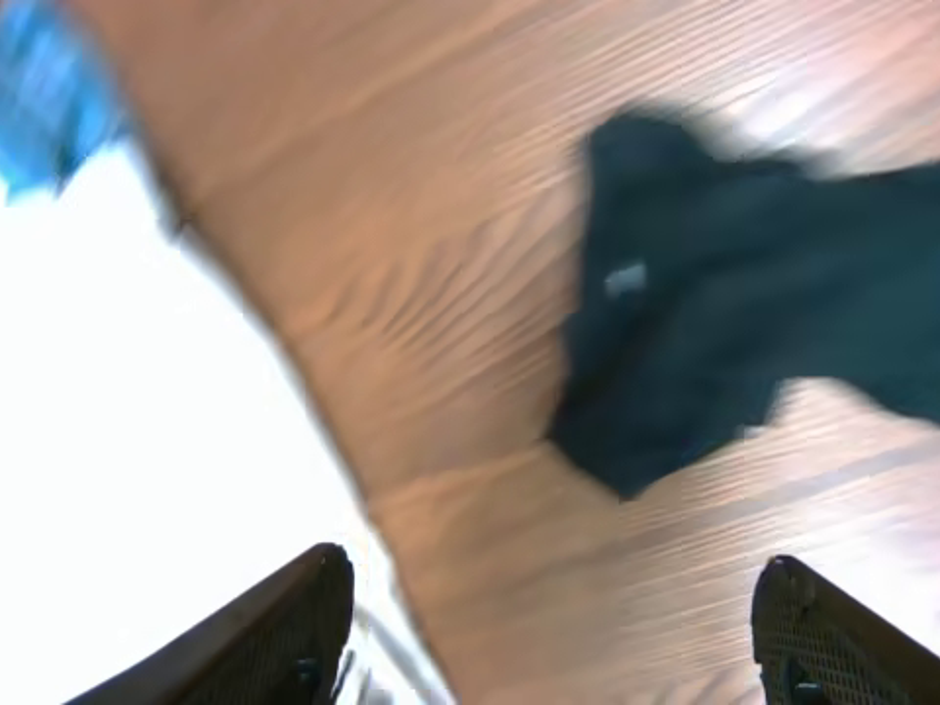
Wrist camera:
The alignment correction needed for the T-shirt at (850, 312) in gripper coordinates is 14 centimeters to the right and 5 centimeters down.
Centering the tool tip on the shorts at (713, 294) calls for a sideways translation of 8 centimeters to the right.
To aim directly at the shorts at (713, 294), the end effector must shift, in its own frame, down.
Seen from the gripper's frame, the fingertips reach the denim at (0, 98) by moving 31 centimeters to the left, 5 centimeters up and 30 centimeters forward.
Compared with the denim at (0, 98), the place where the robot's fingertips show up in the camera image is lower.
